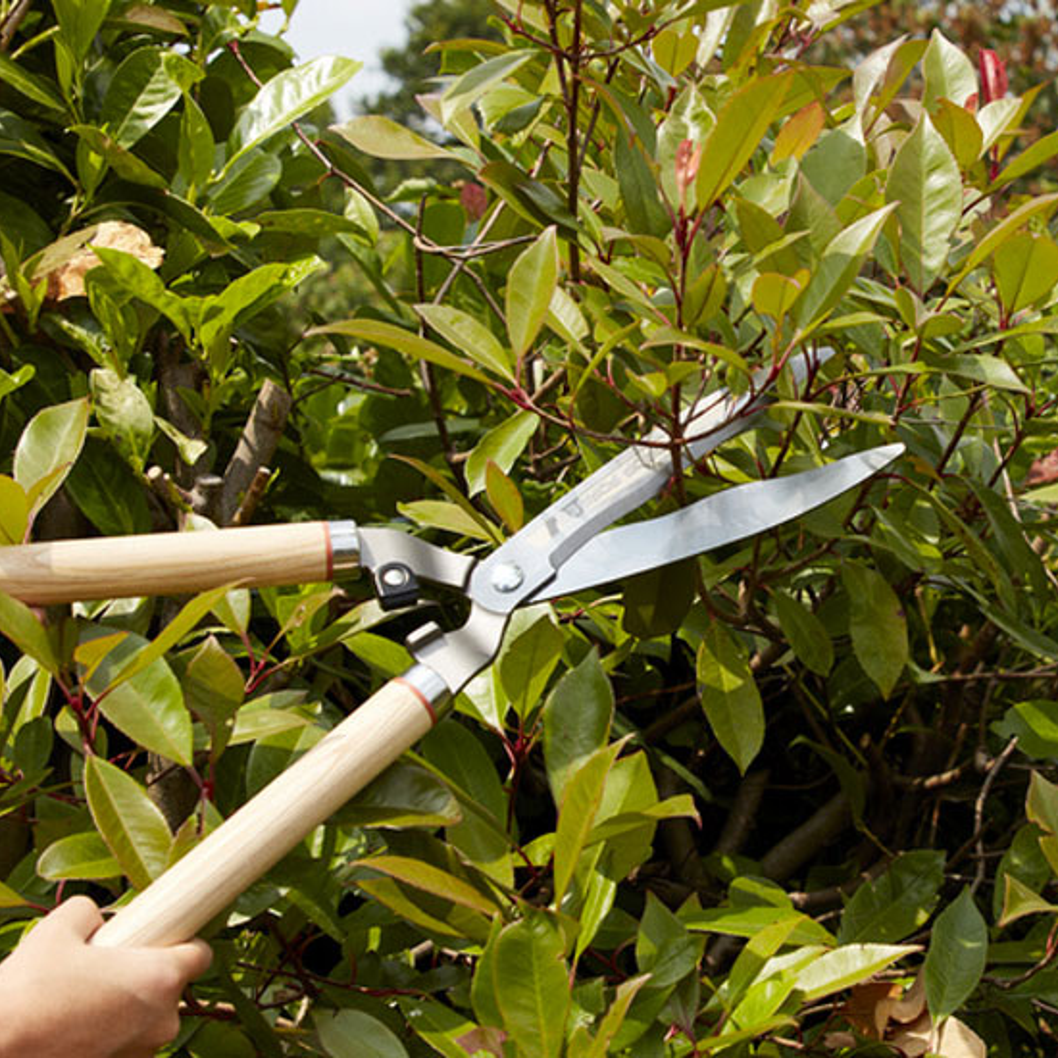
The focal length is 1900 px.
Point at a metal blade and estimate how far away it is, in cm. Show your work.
Location: (710, 522)
Edge pixels: (531, 599), (903, 451)
Size in pixels = sqrt((903 - 531)^2 + (599 - 451)^2) = 400 px
Physical size ≈ 18.2 cm
Depth = focal length * physical size / size in pixels = 1900 * 18.2 / 400 = 86.5 cm
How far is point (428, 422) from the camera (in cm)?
118.3
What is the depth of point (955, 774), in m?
1.111
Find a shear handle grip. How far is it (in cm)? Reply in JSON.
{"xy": [99, 566], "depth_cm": 83.4}
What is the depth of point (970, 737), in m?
1.184
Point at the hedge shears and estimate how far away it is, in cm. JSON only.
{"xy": [393, 574], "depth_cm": 86.4}
